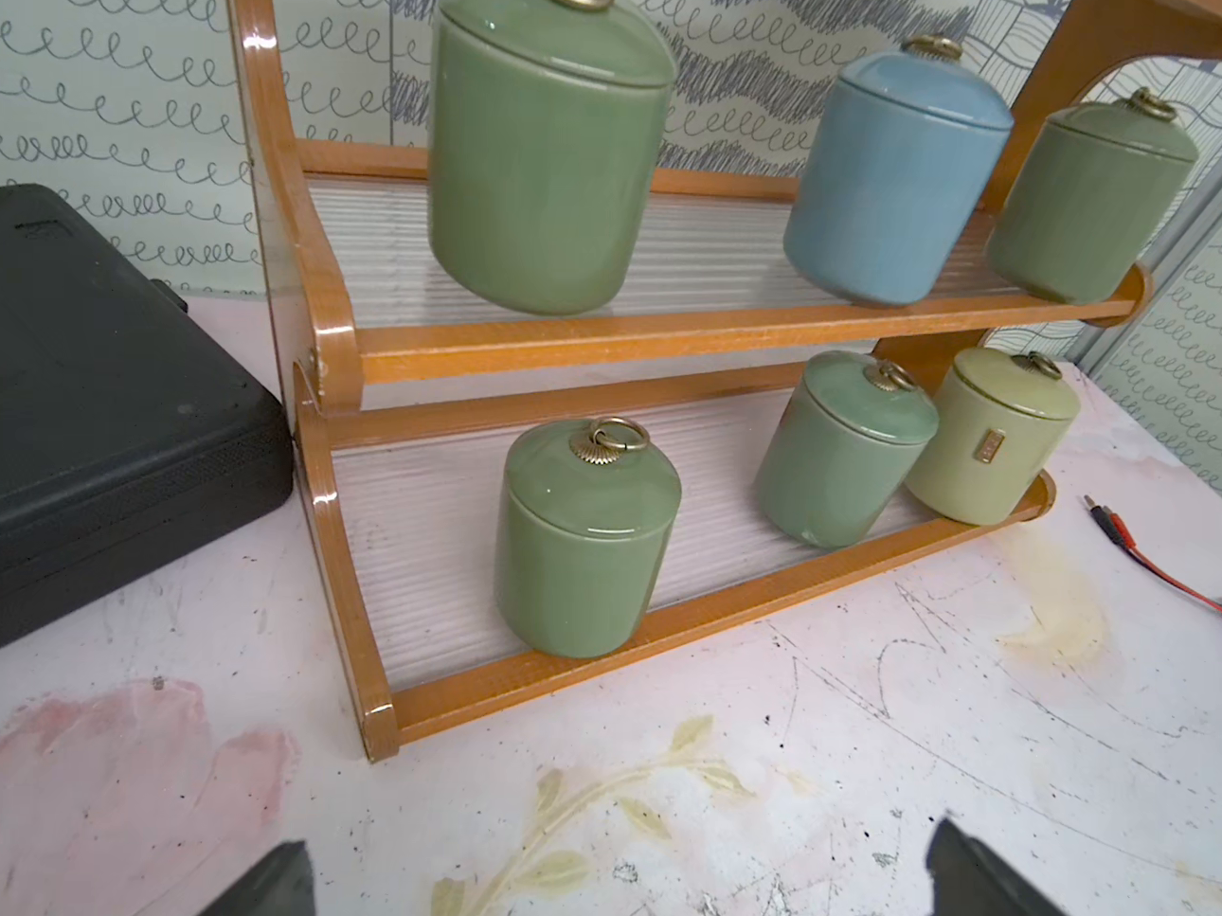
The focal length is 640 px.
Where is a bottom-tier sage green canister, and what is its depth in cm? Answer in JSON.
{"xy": [1009, 404], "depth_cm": 38.6}
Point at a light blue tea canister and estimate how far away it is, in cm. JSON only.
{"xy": [914, 128], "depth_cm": 24.6}
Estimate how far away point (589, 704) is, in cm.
30.5
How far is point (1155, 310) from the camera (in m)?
0.735
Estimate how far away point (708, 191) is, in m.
0.346
